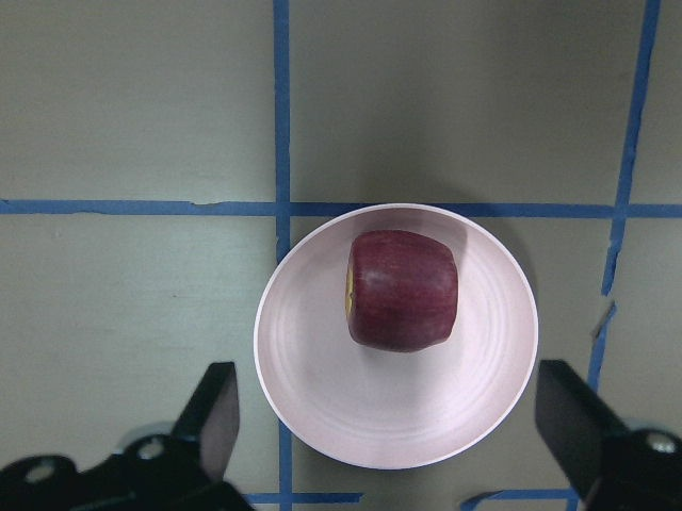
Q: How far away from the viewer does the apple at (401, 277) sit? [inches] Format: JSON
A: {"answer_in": 11.1}
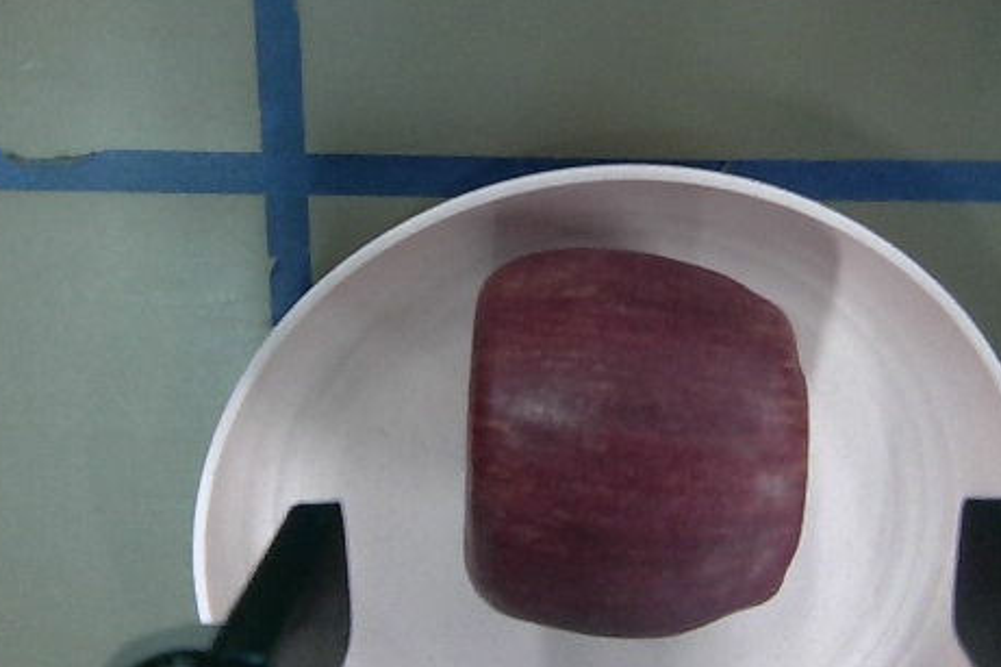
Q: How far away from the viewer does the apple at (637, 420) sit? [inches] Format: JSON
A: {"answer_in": 6.8}
